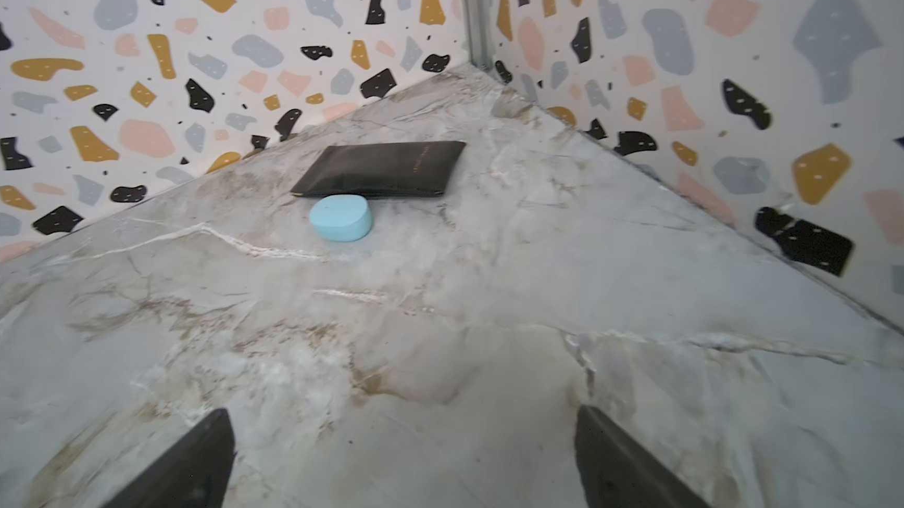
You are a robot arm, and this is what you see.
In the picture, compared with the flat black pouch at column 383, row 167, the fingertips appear lower.
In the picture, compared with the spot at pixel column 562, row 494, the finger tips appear higher.
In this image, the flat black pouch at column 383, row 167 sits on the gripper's left.
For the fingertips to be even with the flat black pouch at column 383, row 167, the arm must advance 278 mm.
